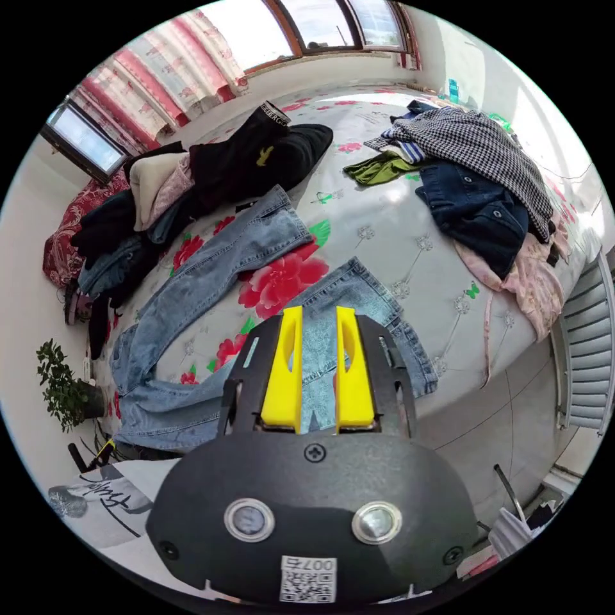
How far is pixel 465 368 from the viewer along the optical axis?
9.01 inches

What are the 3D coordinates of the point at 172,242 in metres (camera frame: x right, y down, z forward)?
(-0.536, -0.280, 0.550)

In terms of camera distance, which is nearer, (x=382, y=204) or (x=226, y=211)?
(x=382, y=204)

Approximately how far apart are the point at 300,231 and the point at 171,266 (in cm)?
48.7

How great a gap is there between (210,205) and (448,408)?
0.75 meters

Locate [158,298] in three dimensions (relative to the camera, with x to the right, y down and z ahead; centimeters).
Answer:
(-45.3, -4.8, 42.6)

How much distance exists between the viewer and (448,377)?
0.772ft

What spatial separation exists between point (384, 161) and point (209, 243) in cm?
54.9

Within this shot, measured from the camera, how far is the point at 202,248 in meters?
0.45

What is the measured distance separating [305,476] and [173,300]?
55.9cm

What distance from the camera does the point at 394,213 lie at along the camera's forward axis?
334 millimetres

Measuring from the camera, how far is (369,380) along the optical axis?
0.07 meters

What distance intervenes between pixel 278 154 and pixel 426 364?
1.805 ft

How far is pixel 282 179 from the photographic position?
1.330 feet

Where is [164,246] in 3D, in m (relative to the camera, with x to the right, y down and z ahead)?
(-0.569, -0.266, 0.541)

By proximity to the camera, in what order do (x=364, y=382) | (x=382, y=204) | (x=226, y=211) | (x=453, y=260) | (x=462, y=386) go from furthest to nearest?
(x=226, y=211), (x=382, y=204), (x=453, y=260), (x=462, y=386), (x=364, y=382)

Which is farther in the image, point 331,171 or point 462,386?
point 331,171

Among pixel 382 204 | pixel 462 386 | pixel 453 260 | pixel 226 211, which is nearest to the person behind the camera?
pixel 462 386

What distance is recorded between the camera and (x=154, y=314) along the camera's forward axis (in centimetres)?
42.7

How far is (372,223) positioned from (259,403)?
0.39 meters

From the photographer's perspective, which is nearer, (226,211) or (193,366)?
(193,366)

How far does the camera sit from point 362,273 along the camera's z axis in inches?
12.52

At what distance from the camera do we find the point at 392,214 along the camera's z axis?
33.5cm
